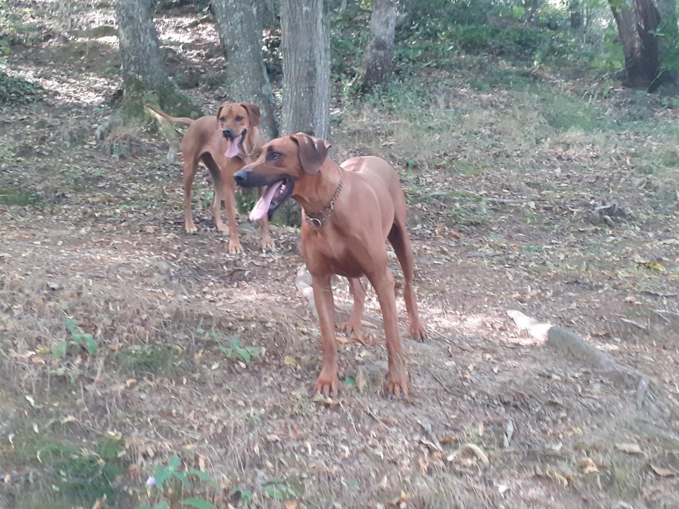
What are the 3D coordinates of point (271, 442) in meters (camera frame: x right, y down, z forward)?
(-0.39, 1.09, 4.04)

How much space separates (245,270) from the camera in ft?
23.5

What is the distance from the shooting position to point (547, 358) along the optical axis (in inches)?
220

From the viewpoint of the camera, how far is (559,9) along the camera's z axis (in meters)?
24.8

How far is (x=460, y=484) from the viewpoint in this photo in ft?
12.7

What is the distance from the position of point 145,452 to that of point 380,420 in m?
1.46

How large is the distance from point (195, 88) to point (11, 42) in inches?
191

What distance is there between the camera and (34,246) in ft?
21.3

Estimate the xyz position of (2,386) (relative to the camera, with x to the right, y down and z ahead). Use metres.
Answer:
(-1.92, 0.75, 4.00)

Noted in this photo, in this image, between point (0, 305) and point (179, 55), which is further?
point (179, 55)

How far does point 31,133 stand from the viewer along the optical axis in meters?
11.8

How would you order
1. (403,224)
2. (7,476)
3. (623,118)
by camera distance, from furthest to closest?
(623,118)
(403,224)
(7,476)

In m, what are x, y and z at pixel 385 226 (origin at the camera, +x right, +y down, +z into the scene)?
(0.33, -0.20, 5.08)

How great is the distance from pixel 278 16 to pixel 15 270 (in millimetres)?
15171

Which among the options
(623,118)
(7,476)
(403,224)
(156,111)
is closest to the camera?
(7,476)

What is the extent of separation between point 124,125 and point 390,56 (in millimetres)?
7564

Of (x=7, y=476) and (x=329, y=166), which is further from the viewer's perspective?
(x=329, y=166)

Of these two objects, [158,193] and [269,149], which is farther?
[158,193]

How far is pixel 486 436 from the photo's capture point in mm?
4390

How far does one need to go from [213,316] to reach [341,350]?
1.00 m

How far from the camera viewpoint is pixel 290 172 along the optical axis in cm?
423

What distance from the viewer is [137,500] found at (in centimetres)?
346

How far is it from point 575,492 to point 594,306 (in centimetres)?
335
